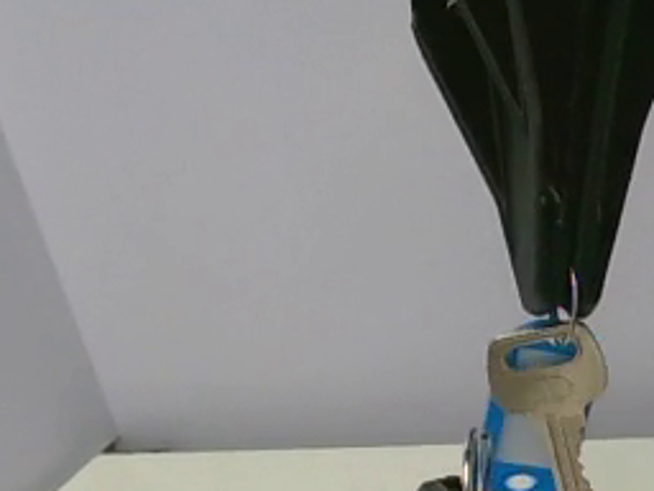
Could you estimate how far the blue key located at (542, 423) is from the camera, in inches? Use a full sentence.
The z-distance from the camera to the blue key located at (542, 423) is 8.1in.
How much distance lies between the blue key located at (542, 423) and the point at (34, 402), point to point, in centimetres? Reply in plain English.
Straight-line distance, the blue key located at (542, 423) to the point at (34, 402): 81.0cm.
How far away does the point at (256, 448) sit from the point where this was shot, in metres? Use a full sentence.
The z-distance from the camera to the point at (256, 448) is 0.983m.
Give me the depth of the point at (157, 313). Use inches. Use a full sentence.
The camera is separated from the point at (157, 313) by 38.2in.
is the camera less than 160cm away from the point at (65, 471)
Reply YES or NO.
YES
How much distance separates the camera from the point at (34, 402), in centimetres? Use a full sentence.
From where the picture was taken, the point at (34, 402) is about 94.8cm away.
